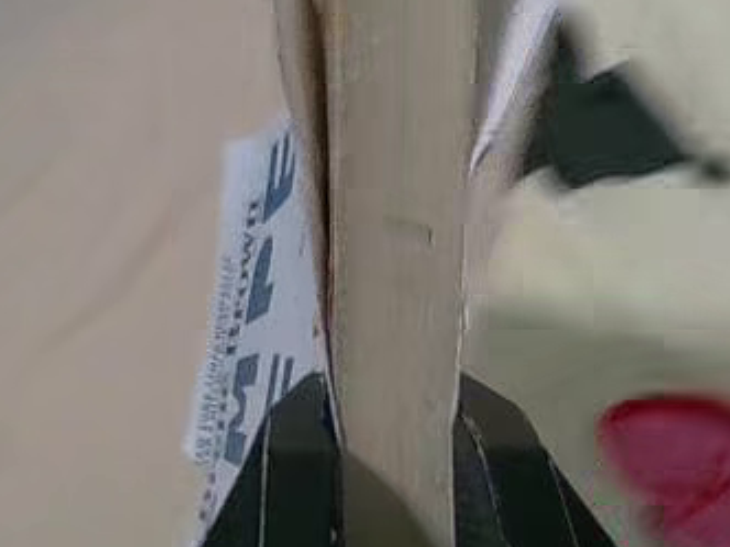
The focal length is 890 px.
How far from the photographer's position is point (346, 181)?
0.090 m

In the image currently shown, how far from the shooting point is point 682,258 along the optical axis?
1.289 feet

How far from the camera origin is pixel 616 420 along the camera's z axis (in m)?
0.349

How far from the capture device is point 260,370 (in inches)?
6.92

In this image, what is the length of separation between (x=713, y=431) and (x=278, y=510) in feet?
0.946

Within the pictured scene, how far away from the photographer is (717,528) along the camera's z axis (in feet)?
0.997

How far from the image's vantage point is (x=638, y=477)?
32.9 cm

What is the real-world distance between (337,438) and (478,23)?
1.96 inches

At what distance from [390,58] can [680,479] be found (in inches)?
10.69

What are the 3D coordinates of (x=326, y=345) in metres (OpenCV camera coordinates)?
(-0.004, 0.007, 0.089)

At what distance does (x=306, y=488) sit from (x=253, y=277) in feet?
0.403

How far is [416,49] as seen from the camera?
9.2 cm

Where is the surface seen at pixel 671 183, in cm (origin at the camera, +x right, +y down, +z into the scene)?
(14.2, -4.2, 42.3)

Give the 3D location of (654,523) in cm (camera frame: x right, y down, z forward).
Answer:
(10.0, 8.7, 31.6)

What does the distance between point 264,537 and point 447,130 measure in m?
0.044

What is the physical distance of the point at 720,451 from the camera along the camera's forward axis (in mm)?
323

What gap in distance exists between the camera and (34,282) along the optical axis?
2.551 feet
